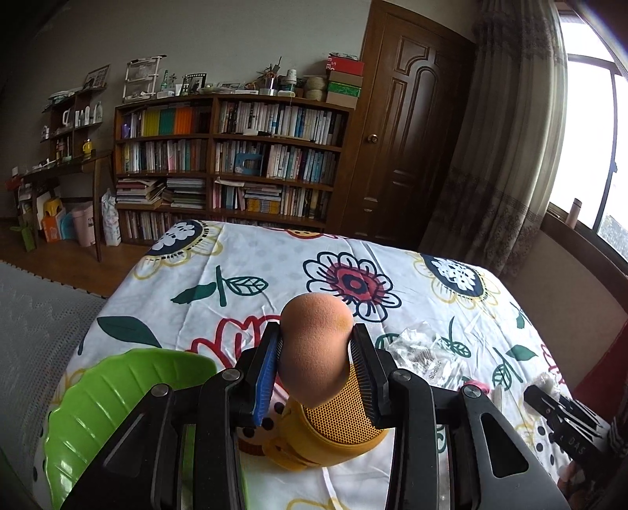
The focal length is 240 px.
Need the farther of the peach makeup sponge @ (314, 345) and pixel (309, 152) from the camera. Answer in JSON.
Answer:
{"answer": "pixel (309, 152)"}
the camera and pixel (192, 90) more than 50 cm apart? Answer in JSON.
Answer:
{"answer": true}
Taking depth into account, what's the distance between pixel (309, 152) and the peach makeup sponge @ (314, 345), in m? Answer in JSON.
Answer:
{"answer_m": 1.471}
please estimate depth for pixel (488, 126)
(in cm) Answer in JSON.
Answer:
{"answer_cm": 104.3}
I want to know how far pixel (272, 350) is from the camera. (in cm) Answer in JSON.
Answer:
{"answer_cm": 9.3}
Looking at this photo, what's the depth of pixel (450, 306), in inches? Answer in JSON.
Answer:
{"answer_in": 14.3}
